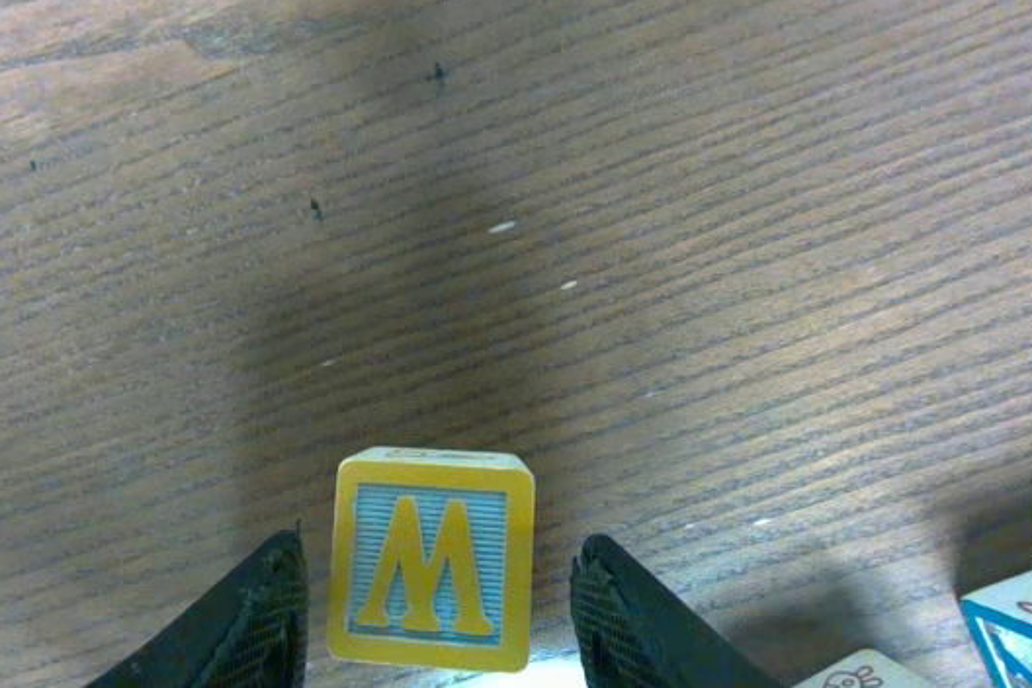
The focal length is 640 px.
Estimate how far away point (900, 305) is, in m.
0.123
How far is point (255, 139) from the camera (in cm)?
13.3
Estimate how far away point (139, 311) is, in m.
0.130
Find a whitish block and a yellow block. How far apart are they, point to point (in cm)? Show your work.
Whitish block: at (1011, 608), depth ≈ 10.7 cm
Yellow block: at (429, 608), depth ≈ 8.8 cm
Offset across the image ≈ 9.9 cm
Depth offset = 10.7 - 8.8 = 1.9 cm
Straight-line distance = √(offset across the image² + depth offset²) = √(9.9² + 1.9²) = 10.1 cm
